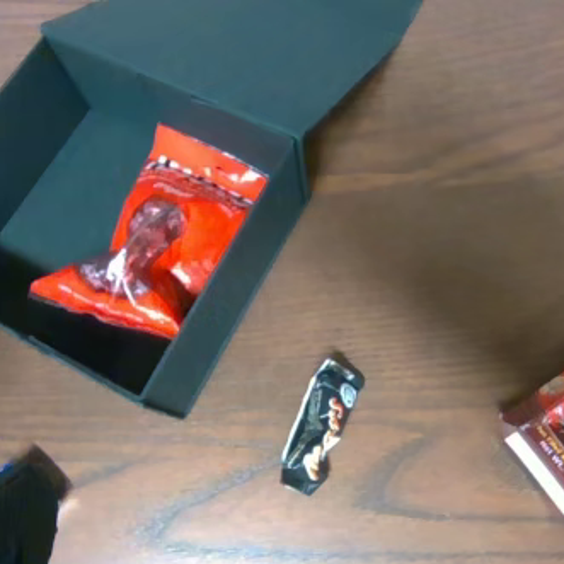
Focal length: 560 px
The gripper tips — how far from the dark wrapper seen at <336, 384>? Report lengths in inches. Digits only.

10.0

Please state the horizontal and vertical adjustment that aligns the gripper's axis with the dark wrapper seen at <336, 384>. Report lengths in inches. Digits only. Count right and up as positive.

0.3, -4.7

